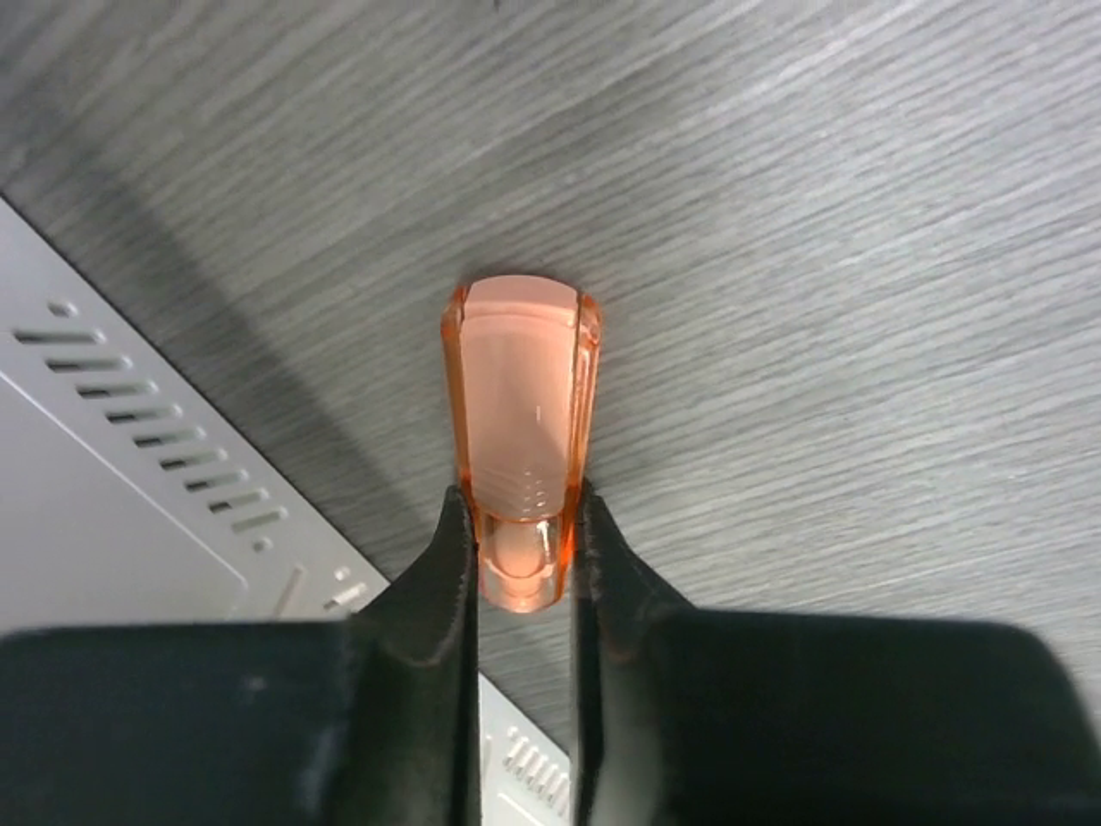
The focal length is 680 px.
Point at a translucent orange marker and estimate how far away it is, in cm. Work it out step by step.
Pixel: (520, 415)
Opposite edges: (455, 444), (587, 444)
Apparent size = 587 - 455 = 132 px
Real size: about 2.5 cm
Distance from the camera = focal length * real size / apparent size = 680 * 2.5 / 132 = 12.9 cm
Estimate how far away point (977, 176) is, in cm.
10.1
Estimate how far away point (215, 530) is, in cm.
13.5
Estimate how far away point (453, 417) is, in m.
0.127
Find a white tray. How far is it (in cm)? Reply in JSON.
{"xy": [121, 518], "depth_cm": 11.8}
